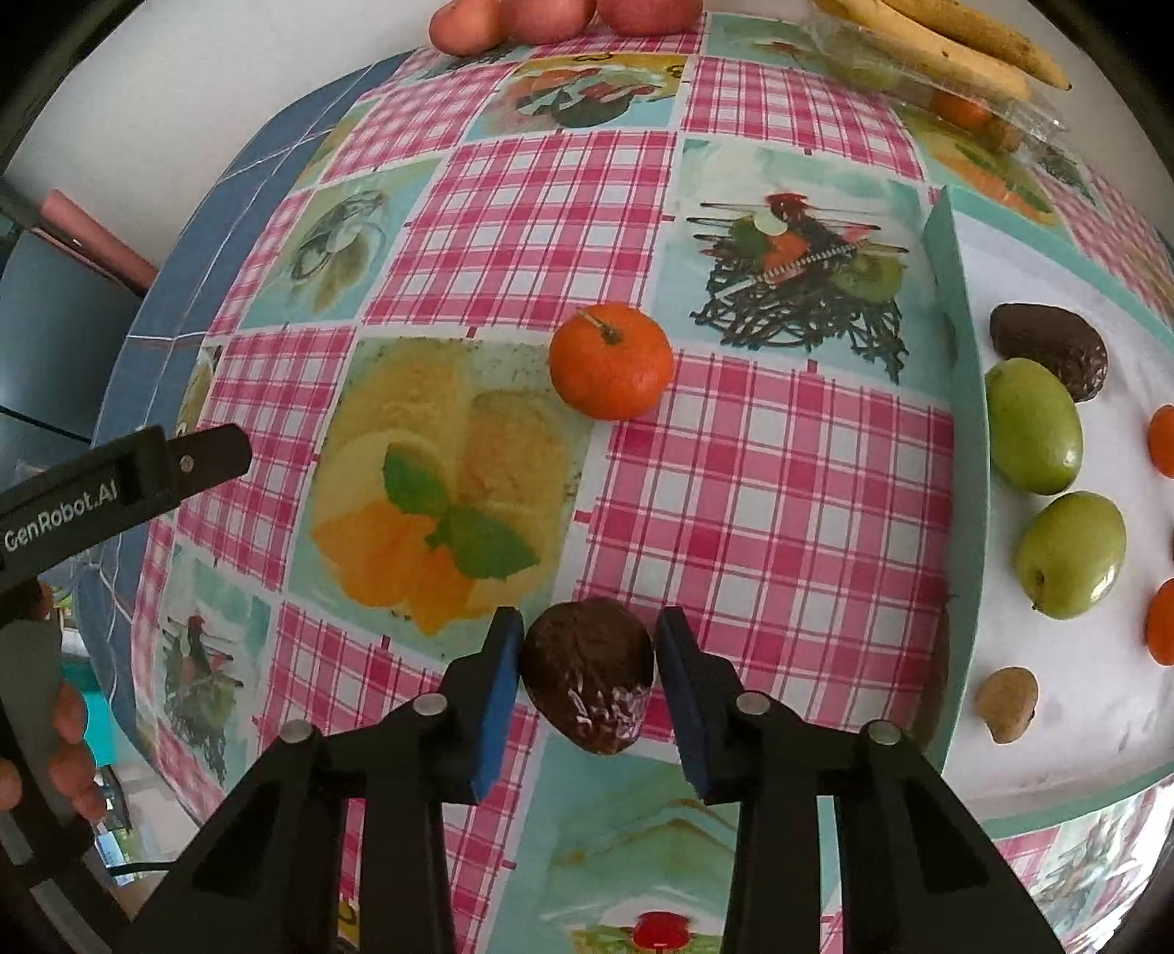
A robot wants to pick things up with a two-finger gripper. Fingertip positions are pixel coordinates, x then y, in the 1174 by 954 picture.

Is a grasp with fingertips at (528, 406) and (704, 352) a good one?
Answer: Yes

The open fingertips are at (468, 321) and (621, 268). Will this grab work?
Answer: No

